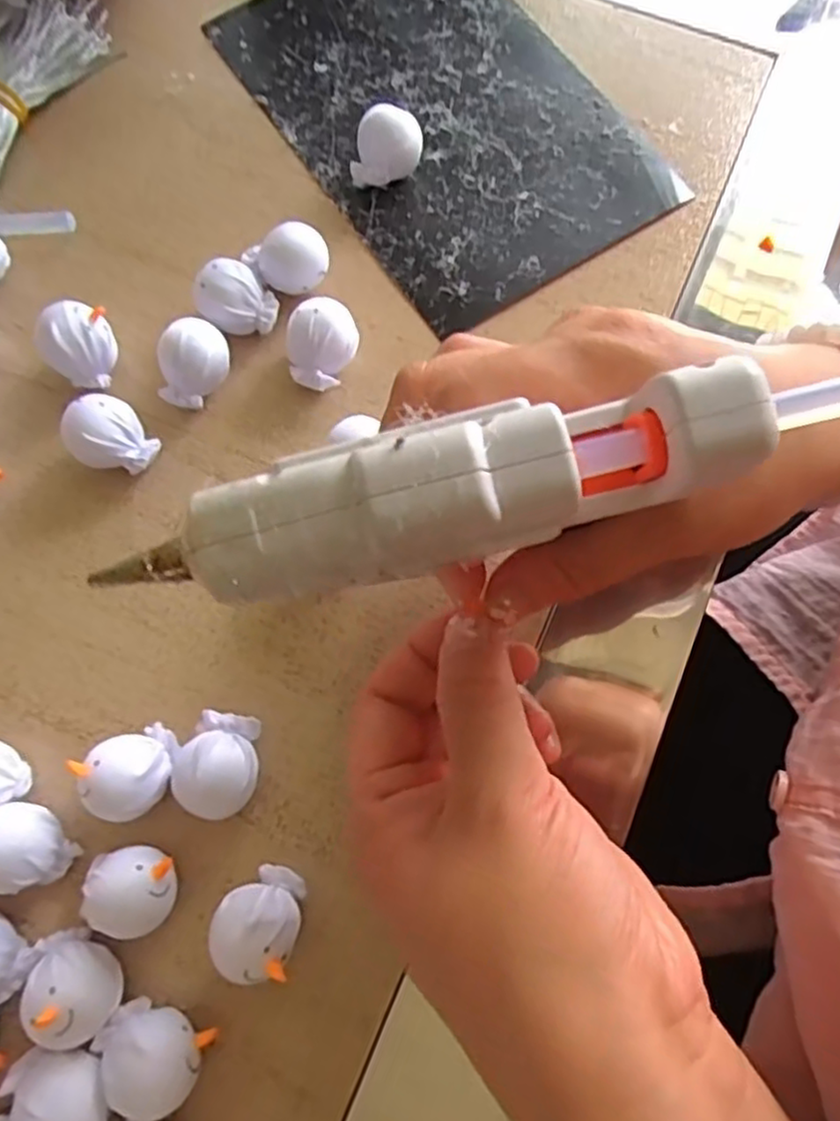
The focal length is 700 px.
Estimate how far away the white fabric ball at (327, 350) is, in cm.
26.4
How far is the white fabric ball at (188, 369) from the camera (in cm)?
26.2
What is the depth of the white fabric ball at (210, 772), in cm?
22.3
